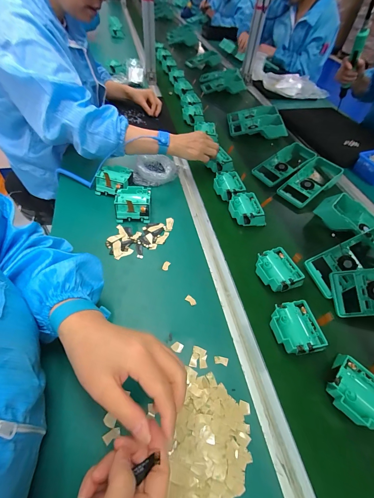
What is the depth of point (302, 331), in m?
0.362
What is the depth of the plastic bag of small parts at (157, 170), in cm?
62.5
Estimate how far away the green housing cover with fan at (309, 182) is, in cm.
64.5
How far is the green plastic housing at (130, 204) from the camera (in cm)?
53.0
